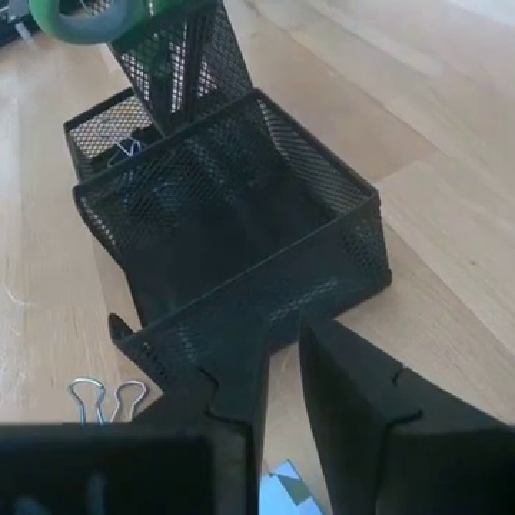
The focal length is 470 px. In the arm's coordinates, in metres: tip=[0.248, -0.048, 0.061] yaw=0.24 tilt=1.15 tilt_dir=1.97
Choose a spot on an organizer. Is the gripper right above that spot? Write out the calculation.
Organizer: pixel (232, 215)
Going straight down, the gripper lands at: (346, 452)
Offset right in the picture ≈ -0.041 m
Offset up in the picture ≈ 0.130 m
Picture right, in the arm's axes = (cos(yaw), sin(yaw)) = (cos(0.24), sin(0.24)) = (0.971, 0.238)
Picture up, in the arm's axes = (-sin(yaw), cos(yaw)) = (-0.238, 0.971)
Move = offset right × picture right + offset up × picture up = -0.041 × (0.971, 0.238) + 0.130 × (-0.238, 0.971) = (-0.071, 0.116) m
Goal = tip + move = (0.248, -0.048) + (-0.071, 0.116) = (0.177, 0.068) m
Length of the move = √((-0.071)² + 0.116²) = 0.136 m
Lined up (within 0.02 m)? 0.136 ≥ 0.02, so no
